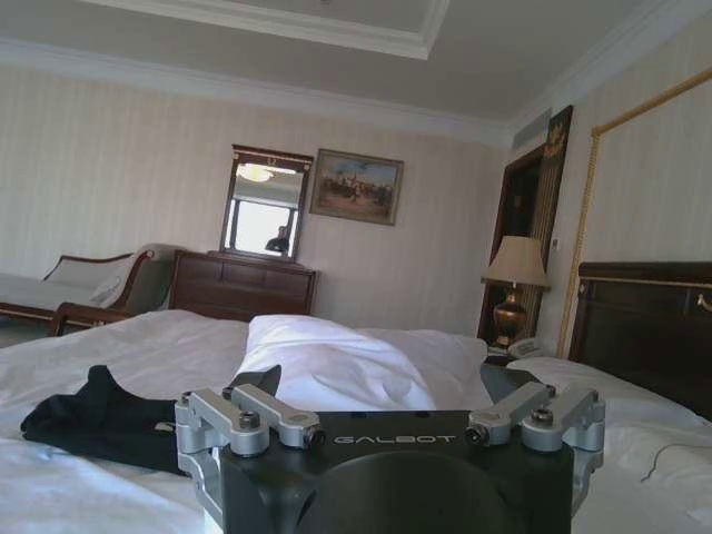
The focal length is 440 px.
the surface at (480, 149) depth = 13 ft
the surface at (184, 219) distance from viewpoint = 13 ft
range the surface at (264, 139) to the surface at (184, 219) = 3 ft
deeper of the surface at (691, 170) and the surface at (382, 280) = the surface at (382, 280)
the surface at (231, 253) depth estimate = 13 ft
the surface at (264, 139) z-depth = 13 ft
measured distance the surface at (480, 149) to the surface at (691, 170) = 8 ft
